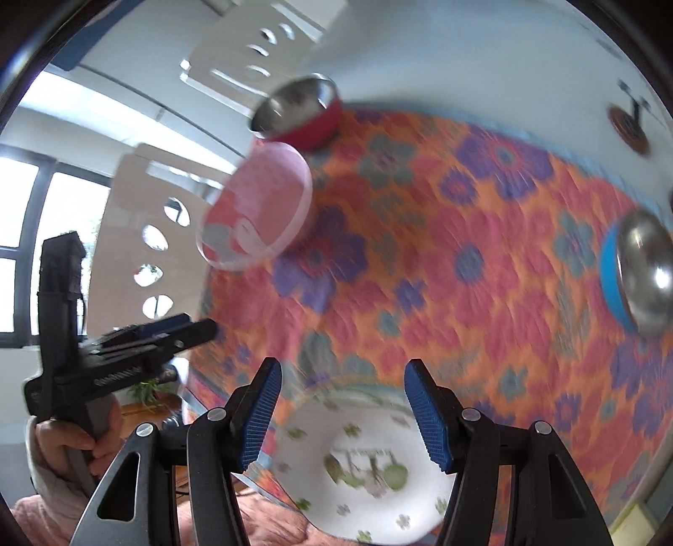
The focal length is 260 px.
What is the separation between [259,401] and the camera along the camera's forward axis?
86 mm

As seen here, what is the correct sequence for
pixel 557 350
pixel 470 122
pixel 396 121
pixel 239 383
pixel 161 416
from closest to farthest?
pixel 557 350, pixel 470 122, pixel 396 121, pixel 239 383, pixel 161 416

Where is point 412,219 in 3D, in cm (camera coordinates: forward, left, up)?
(24.3, -7.4, 7.8)

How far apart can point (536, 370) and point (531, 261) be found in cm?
10.3

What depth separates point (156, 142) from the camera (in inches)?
29.43

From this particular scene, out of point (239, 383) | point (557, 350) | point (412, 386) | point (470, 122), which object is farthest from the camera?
point (239, 383)

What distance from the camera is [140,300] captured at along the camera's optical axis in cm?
36.1

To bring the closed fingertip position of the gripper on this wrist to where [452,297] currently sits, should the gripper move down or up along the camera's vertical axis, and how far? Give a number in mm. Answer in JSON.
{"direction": "up", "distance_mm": 37}

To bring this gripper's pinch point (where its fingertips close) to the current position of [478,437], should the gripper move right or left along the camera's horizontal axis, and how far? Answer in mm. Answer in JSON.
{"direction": "right", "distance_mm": 42}

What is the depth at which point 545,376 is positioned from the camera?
18.0 cm

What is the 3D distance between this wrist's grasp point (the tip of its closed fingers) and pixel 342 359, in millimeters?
135

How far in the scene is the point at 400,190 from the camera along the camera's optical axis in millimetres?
249

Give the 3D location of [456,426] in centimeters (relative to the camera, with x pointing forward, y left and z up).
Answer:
(7.3, -3.9, -4.3)

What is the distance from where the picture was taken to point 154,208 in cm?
34.4

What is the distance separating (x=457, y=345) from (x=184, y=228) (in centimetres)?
45.8

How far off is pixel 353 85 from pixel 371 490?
20.66 inches

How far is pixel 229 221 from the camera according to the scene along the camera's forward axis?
0.941 feet

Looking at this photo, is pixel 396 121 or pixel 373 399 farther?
pixel 396 121

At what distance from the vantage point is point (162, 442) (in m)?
0.062

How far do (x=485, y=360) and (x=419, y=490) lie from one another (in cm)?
14.1

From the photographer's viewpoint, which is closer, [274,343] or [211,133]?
[274,343]

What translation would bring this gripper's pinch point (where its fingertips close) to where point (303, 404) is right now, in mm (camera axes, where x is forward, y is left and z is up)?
(97, 33, -63)

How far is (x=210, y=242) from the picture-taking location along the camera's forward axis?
259 mm

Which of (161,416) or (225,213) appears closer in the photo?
(225,213)

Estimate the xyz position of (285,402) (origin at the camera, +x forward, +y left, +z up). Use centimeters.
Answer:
(28.4, 6.2, -12.3)

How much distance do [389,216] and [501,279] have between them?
128mm

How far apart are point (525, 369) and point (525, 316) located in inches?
1.95
